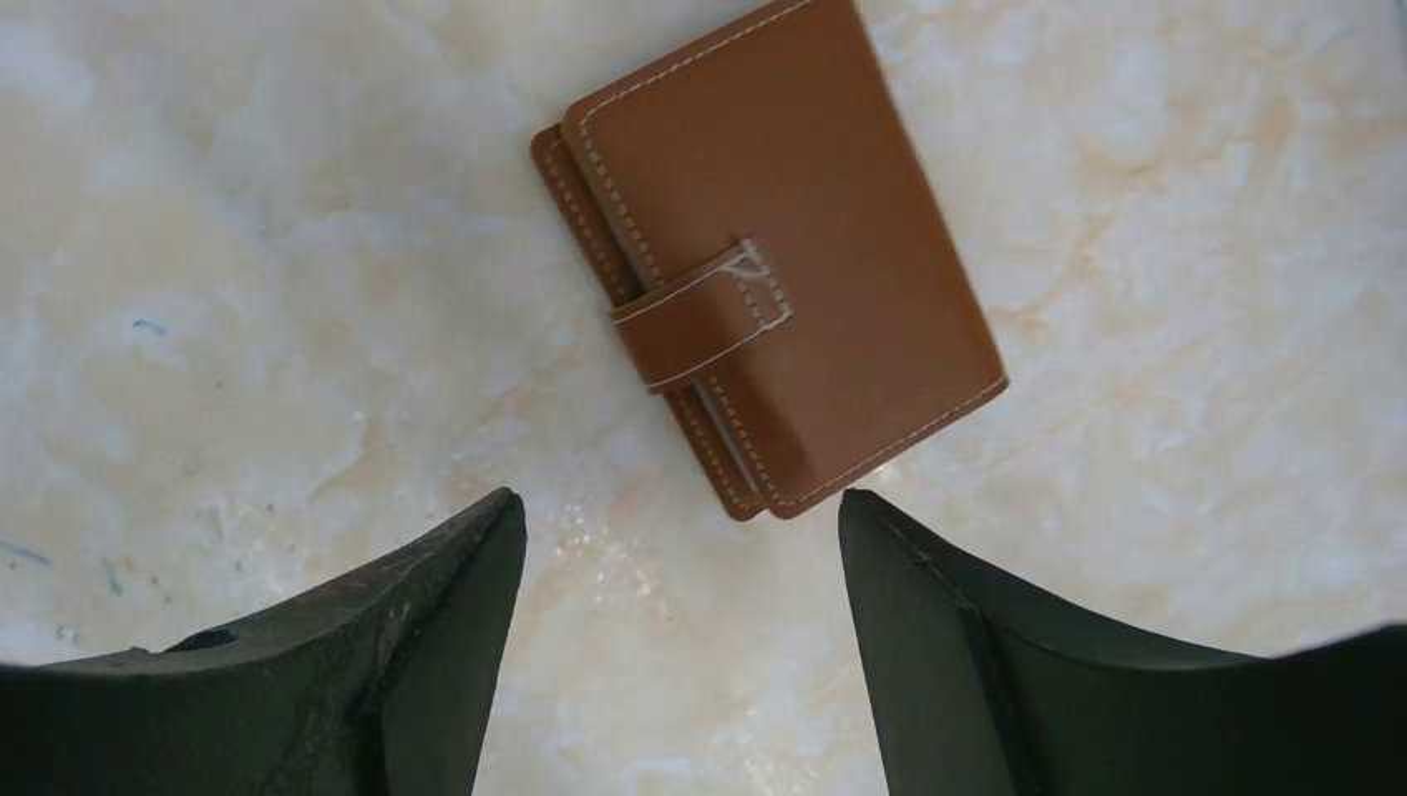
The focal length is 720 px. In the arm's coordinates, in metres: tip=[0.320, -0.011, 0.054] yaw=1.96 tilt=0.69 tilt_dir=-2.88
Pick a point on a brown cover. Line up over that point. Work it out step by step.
Brown cover: at (730, 166)
Where the gripper would land: (671, 452)
Offset right in the picture ≈ 0.011 m
Offset up in the picture ≈ 0.069 m
Picture right, in the arm's axes = (cos(yaw), sin(yaw)) = (cos(1.96), sin(1.96)) = (-0.379, 0.925)
Picture up, in the arm's axes = (-sin(yaw), cos(yaw)) = (-0.925, -0.379)
Move = offset right × picture right + offset up × picture up = 0.011 × (-0.379, 0.925) + 0.069 × (-0.925, -0.379) = (-0.068, -0.016) m
Target = tip + move = (0.320, -0.011) + (-0.068, -0.016) = (0.252, -0.027) m
Distance to move = √((-0.068)² + (-0.016)²) = 0.070 m
Lined up before the move (within 0.02 m)? 0.070 ≥ 0.02, so no
